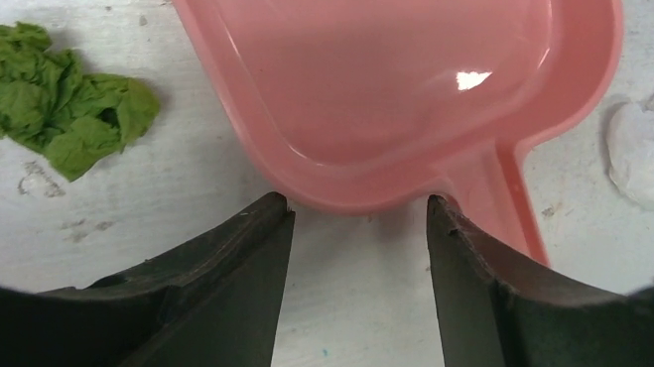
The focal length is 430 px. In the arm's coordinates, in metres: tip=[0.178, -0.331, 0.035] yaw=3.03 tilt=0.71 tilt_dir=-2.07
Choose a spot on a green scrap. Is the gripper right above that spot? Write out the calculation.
Green scrap: at (73, 113)
Spot straight below the gripper: (353, 198)
Offset right in the image ≈ -0.086 m
Offset up in the image ≈ 0.033 m
Image right, in the arm's axes = (cos(yaw), sin(yaw)) = (cos(3.03), sin(3.03)) = (-0.994, 0.111)
Image up, in the arm's axes = (-sin(yaw), cos(yaw)) = (-0.111, -0.994)
Move = offset right × image right + offset up × image up = -0.086 × (-0.994, 0.111) + 0.033 × (-0.111, -0.994) = (0.082, -0.042) m
Goal = tip + move = (0.178, -0.331) + (0.082, -0.042) = (0.260, -0.373) m
Distance to move = √(0.082² + (-0.042)²) = 0.092 m
Lined up (within 0.02 m)? 0.092 ≥ 0.02, so no
